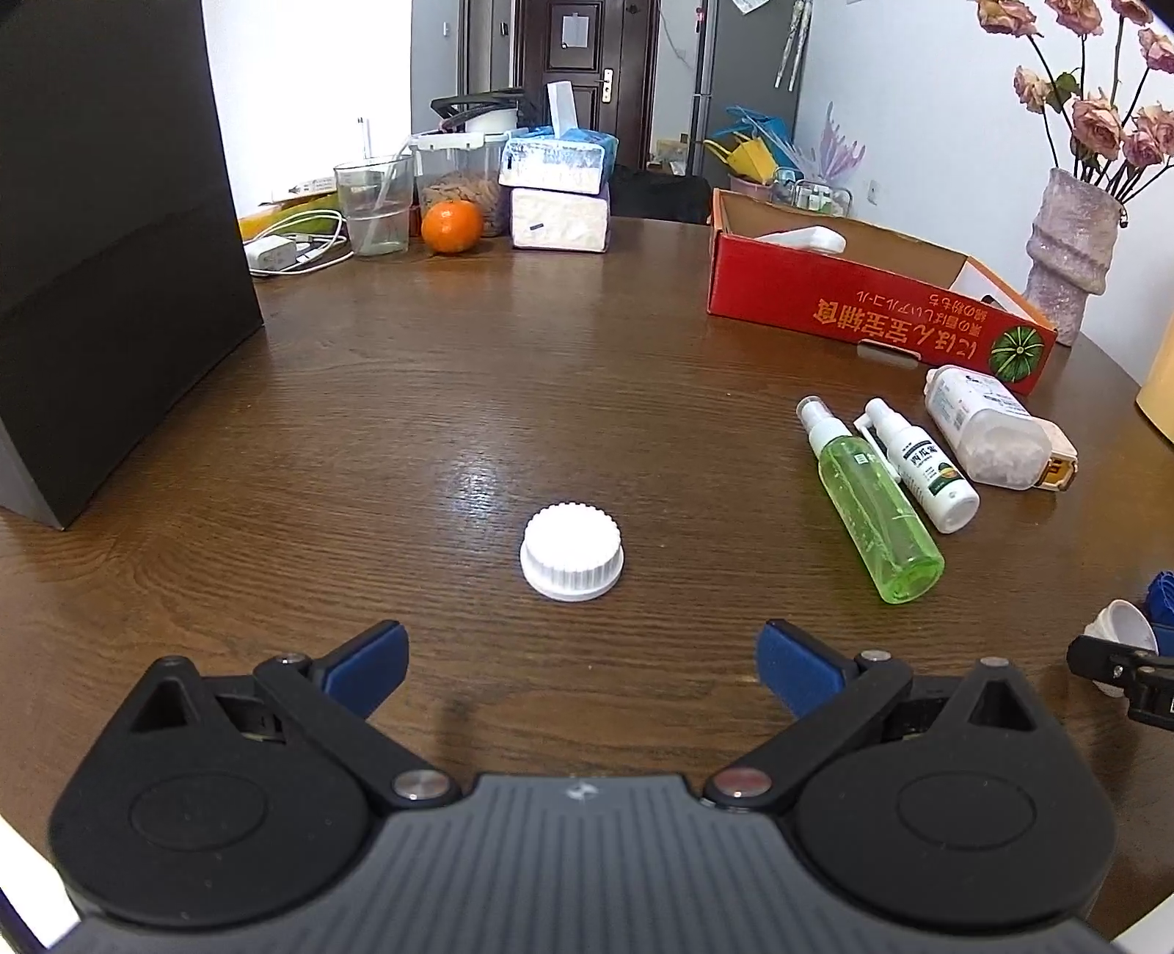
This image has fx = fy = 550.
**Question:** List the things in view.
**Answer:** Cap, bottles, red box, orange fruit, tissues, vase of flowers, glass, gripper

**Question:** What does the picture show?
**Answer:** A gripper faces a brown wooden table with a white ribbed cap in the middle and bottles, a red box and other household items around it.

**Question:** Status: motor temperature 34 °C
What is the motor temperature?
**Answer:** The motor temperature is 34 °C.

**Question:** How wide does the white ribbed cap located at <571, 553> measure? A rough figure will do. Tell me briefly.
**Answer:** Looks like 4 centimeters.

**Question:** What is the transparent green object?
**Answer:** It is a spray bottle.

